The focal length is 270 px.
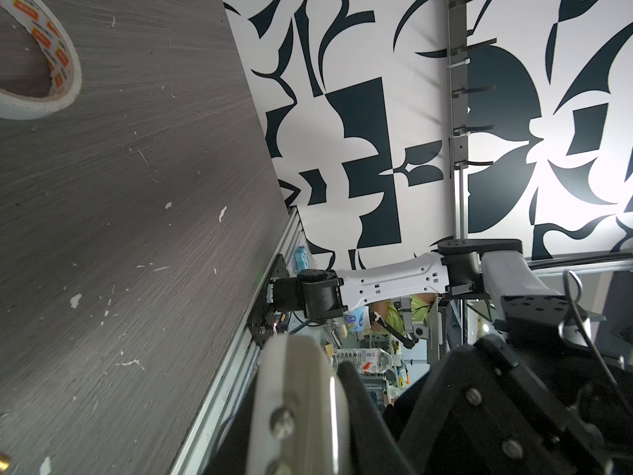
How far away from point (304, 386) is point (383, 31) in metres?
0.68

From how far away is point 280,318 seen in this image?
56.3 centimetres

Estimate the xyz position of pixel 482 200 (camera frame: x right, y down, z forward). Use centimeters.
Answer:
(42.7, -9.0, 70.7)

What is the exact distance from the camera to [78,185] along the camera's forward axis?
0.717ft

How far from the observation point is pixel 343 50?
58.5cm

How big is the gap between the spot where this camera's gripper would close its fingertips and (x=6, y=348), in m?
0.21

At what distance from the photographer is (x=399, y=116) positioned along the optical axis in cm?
63.9

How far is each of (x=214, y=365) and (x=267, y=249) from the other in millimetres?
258

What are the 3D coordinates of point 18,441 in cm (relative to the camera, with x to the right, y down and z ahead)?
(-19.6, 12.5, 17.0)

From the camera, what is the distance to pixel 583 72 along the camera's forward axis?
0.56 m

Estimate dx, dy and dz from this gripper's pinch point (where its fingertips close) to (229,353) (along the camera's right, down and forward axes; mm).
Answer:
(-125, 114, 300)

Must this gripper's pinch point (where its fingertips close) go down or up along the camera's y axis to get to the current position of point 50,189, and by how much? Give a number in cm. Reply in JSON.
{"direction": "up", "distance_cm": 8.3}

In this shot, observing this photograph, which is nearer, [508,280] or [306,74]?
[508,280]

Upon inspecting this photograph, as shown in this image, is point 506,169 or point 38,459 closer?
point 38,459

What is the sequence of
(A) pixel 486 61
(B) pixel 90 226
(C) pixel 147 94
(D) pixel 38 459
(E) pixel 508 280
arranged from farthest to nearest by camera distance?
(A) pixel 486 61 > (E) pixel 508 280 > (C) pixel 147 94 > (B) pixel 90 226 > (D) pixel 38 459

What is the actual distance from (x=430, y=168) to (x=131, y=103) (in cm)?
64.3

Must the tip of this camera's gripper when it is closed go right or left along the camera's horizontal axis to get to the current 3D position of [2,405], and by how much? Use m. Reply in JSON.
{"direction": "left", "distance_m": 0.196}

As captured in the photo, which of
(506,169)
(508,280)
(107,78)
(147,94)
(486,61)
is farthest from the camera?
(506,169)

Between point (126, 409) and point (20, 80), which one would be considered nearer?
point (20, 80)

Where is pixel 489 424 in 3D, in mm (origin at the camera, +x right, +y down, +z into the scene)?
(79, 81, 130)

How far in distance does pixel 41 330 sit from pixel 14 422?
0.05m

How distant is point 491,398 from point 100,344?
287mm

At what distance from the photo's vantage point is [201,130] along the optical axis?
0.40 meters

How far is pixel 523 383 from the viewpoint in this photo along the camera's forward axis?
145mm

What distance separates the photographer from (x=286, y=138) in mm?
697

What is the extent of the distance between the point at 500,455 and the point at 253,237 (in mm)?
453

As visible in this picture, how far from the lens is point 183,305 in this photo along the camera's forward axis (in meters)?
0.32
